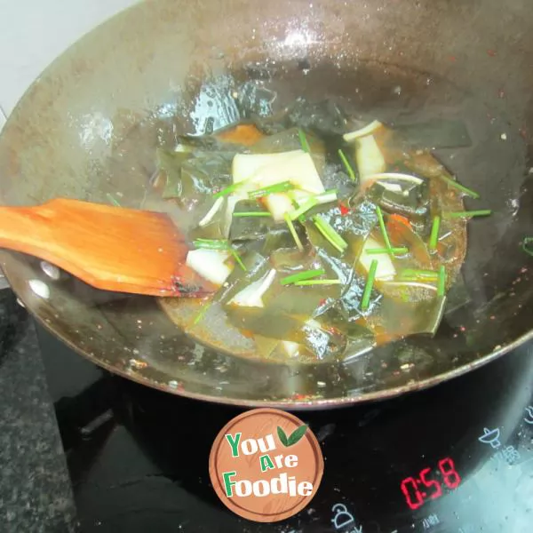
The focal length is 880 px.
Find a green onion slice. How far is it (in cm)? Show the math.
Position in the image: (369, 286)
Endpoints: (362, 310), (375, 259)
Size in the image = √((375 − 362)² + (310 − 259)²) = 53 px
True size ≈ 3.4 cm
Depth = focal length × true size / size in the image = 880 × 3.4 / 53 = 56.5 cm
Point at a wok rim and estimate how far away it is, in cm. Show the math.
Position in the image: (292, 401)
Endpoints: (29, 313), (527, 341)
Size in the image = √((527 − 29)² + (341 − 313)²) = 499 px
True size ≈ 26.5 cm
Depth = focal length × true size / size in the image = 880 × 26.5 / 499 = 46.7 cm
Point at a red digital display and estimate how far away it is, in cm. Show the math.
Position in the image: (429, 484)
Endpoints: (405, 497), (456, 470)
Size in the image = √((456 − 405)² + (497 − 470)²) = 58 px
True size ≈ 3.3 cm
Depth = focal length × true size / size in the image = 880 × 3.3 / 58 = 50.1 cm
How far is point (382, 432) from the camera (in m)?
0.521
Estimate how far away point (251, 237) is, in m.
0.600
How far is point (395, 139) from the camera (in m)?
0.658
